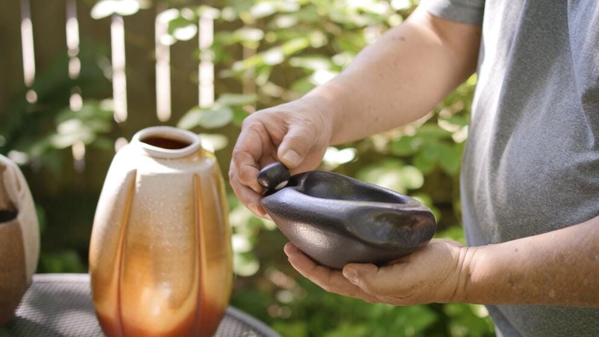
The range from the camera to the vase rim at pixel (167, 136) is 119.0 centimeters.
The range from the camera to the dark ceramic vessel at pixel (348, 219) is 91.4 centimeters.
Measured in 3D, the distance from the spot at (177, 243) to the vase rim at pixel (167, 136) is 14.3 centimeters.
